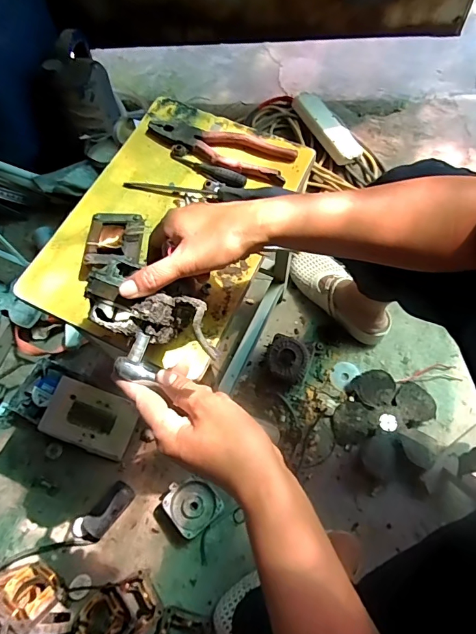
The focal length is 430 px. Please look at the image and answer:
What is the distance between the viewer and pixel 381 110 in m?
1.167

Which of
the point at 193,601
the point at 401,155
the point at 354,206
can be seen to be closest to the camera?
the point at 354,206

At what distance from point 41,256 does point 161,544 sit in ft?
1.840

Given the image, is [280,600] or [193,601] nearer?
[280,600]

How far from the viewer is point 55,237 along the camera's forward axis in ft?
1.639

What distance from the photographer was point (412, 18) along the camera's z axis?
984mm

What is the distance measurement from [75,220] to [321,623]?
45.3cm

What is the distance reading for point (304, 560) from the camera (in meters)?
0.288

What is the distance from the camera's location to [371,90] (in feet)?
3.914

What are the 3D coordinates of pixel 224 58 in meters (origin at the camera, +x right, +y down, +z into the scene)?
(-0.042, -0.793, 1.264)

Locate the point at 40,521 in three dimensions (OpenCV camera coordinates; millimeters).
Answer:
(-355, 367, 808)

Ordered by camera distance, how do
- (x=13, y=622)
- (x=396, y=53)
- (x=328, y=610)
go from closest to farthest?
(x=328, y=610) < (x=13, y=622) < (x=396, y=53)

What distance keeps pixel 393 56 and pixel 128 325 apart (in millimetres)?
1264

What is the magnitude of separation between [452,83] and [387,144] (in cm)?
34.5

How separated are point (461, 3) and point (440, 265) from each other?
954 mm

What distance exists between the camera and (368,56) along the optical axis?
1.204 metres

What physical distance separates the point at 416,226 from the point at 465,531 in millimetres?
342

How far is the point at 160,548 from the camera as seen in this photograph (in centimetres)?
78.5

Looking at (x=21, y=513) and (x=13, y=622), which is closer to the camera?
(x=13, y=622)

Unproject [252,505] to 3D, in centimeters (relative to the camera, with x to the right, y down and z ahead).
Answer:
(1.0, 12.7, 30.1)

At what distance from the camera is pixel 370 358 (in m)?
0.881

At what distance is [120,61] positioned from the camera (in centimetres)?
126.7

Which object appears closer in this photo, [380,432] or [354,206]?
[354,206]
